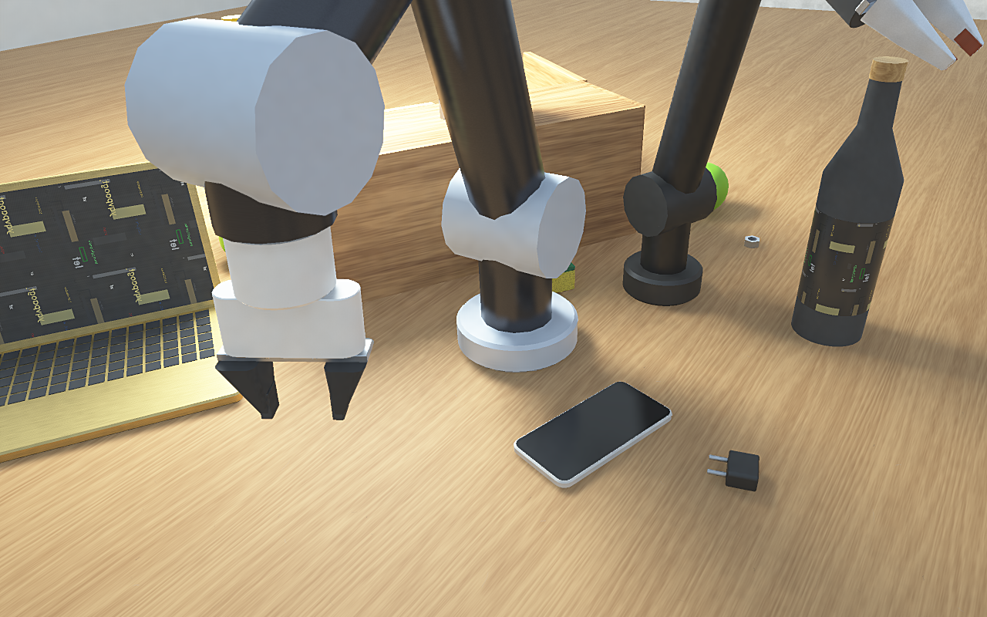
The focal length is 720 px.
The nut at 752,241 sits 39.8 inches from the camera.
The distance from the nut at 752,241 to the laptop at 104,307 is 33.3 inches.
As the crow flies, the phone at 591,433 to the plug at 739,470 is 5.3 inches.
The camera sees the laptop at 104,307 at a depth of 33.9 inches.
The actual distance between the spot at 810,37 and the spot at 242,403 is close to 84.1 inches.
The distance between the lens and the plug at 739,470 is 24.4 inches.
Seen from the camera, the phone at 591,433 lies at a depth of 26.8 inches.
